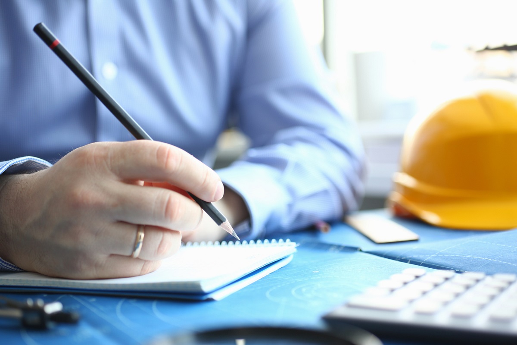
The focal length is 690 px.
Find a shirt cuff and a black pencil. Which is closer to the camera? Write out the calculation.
Shirt cuff: at (256, 195), depth ≈ 54.5 cm
Black pencil: at (117, 109), depth ≈ 43.9 cm
Depths: 43.9 < 54.5
Answer: black pencil
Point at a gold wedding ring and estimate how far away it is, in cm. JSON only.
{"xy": [138, 242], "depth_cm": 40.3}
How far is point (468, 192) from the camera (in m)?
0.596
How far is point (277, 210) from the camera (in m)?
0.557
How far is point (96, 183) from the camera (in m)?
0.402
